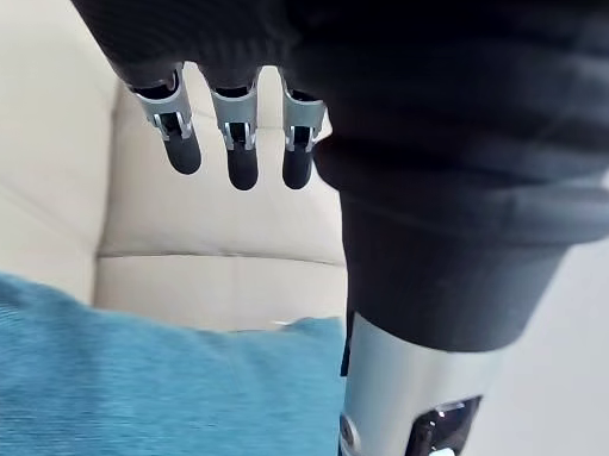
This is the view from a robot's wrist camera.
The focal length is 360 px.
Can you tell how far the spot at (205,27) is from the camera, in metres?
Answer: 0.068
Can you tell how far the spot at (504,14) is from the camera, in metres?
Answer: 0.045
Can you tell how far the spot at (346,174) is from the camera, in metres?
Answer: 0.064
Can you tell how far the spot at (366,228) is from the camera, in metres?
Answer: 0.067
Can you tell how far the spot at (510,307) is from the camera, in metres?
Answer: 0.062
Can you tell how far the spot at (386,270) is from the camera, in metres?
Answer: 0.066
